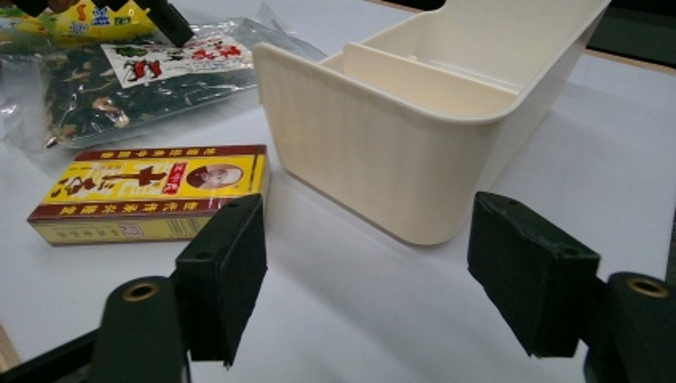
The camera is 16 centimetres above the tabletop.
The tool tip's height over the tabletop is 8 centimetres.
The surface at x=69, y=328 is 0 centimetres above the tabletop.
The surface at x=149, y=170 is 2 centimetres above the tabletop.
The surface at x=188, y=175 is 2 centimetres above the tabletop.
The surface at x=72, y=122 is 2 centimetres above the tabletop.
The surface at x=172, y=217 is 2 centimetres above the tabletop.
